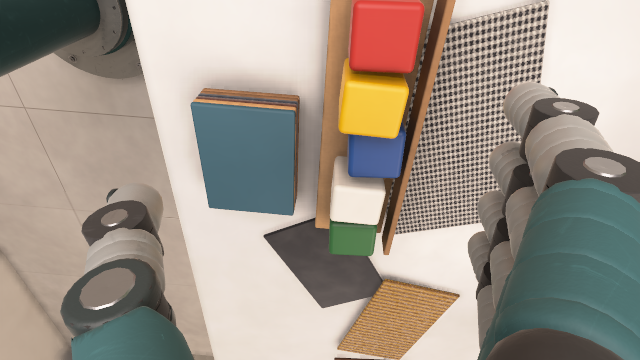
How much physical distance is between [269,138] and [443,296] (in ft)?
1.47

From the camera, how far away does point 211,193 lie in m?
0.47

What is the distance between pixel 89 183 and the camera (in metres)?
1.49

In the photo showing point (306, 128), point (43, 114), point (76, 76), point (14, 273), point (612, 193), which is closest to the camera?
point (612, 193)

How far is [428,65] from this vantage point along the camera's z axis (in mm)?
341

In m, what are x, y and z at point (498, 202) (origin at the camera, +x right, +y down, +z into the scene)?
(0.071, 0.009, 0.140)

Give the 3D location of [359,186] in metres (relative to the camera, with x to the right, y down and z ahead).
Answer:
(0.045, 0.007, 0.398)

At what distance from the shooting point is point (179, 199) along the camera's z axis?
1.802 feet

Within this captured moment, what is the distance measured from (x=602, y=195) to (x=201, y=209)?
1.806 ft

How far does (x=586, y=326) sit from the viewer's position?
0.143 feet

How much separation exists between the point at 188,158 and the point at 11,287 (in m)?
2.10

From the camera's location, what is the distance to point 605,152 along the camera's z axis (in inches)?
3.04

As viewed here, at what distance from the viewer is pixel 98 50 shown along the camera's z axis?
100.4 centimetres

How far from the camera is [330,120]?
42.1 cm

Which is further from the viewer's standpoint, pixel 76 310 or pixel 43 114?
pixel 43 114

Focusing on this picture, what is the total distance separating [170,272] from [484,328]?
194.3 centimetres

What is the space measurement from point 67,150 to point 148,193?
157.2 cm

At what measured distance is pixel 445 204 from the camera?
20.27 inches

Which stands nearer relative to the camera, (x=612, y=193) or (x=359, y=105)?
(x=612, y=193)

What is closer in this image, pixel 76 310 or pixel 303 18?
pixel 76 310

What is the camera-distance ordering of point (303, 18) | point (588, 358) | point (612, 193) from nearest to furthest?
1. point (588, 358)
2. point (612, 193)
3. point (303, 18)

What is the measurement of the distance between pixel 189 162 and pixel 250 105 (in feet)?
0.52

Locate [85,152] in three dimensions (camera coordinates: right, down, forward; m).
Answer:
(-0.931, -0.109, 1.396)
